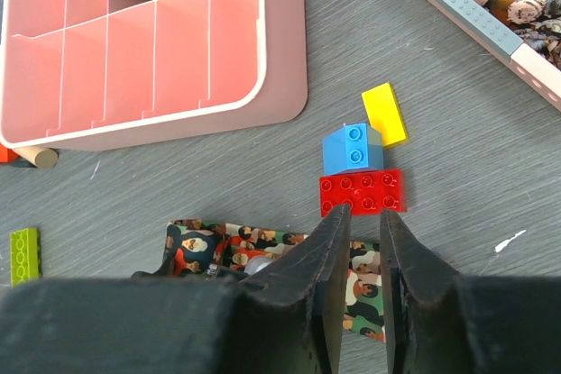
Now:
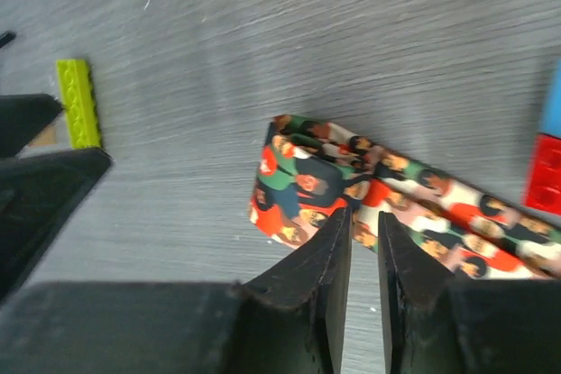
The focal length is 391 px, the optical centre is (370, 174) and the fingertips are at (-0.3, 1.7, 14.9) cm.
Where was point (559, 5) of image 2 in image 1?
[328, 120]
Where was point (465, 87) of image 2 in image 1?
[295, 172]
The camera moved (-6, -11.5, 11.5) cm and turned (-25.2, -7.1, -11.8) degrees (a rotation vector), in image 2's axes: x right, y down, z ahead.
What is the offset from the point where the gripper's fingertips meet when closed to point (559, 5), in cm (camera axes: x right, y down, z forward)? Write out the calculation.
In image 1: (328, 120)
Lens distortion: small
With the camera's turn undone = (328, 120) rotated by (25.2, 7.1, 11.8) degrees = (408, -83)
Parallax in x = 408 - 559 = -151 px
Pixels from centre = 408 - 370 = 38 px
Depth = (focal length * move right - pixels from centre * move ahead) / parallax = (391 * (-6) - 38 * 11.5) / (-151) = (-2346 - 437) / (-151) = -2783 / (-151) = 18.4 cm
Right of the camera ≈ 9.1 cm
Down from the camera ≈ -8.1 cm
Offset = (right, down, depth) - fingertips = (9.1, -8.1, 18.4) - (-0.3, 1.7, 14.9) = (9.4, -9.8, 3.5) cm
Between the fingers? no
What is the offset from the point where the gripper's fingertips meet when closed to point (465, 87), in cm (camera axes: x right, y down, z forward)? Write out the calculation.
In image 1: (295, 172)
Lens distortion: small
With the camera's turn undone = (295, 172) rotated by (25.2, 7.1, 11.8) degrees = (360, -22)
Parallax in y = -22 - 87 = -109 px
Pixels from centre = -22 - 174 = -196 px
Depth = (focal length * move down - pixels from centre * move ahead) / parallax = (391 * (-11.5) - (-196) * 11.5) / (-109) = (-4496.5 - (-2254)) / (-109) = -2242.5 / (-109) = 20.6 cm
Right of the camera = (x - centre x) * depth / focal length = (465 - 370) * 20.6 / 391 = 5.0 cm
Down from the camera = (y - centre y) * depth / focal length = (87 - 174) * 20.6 / 391 = -4.6 cm
Offset = (right, down, depth) - fingertips = (5.0, -4.6, 20.6) - (-0.3, 1.7, 14.9) = (5.3, -6.3, 5.7) cm
Between the fingers? no
